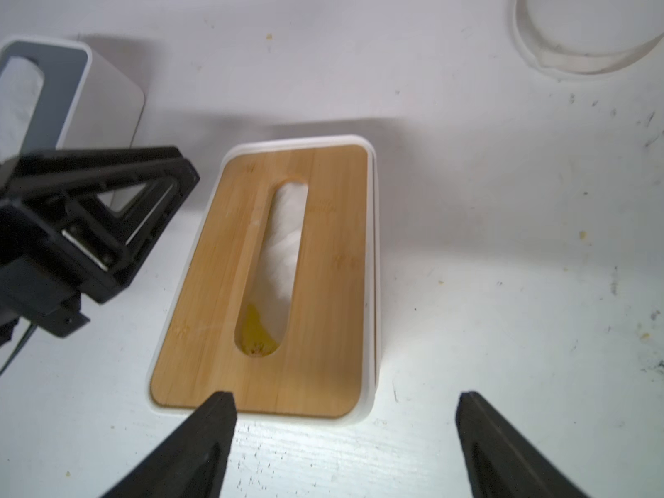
For the fingertips to be even with the bamboo-lidded tissue box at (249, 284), the arm must advance 7.9 cm.
Centering the tool tip on the bamboo-lidded tissue box calls for a sideways translation of 5.7 cm left.
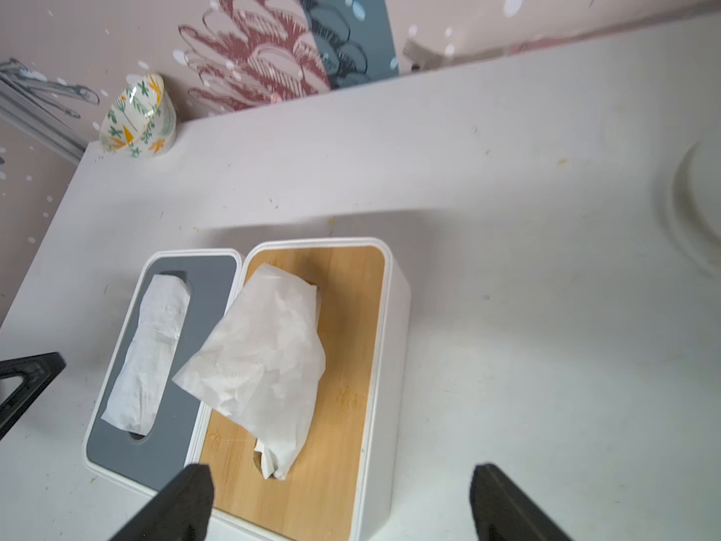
For the fingertips to be even with the tissue paper at (134, 398), the arm must advance 13.3 cm.
Centering the tool tip on the tissue paper at (134, 398) calls for a sideways translation of 15.9 cm left.
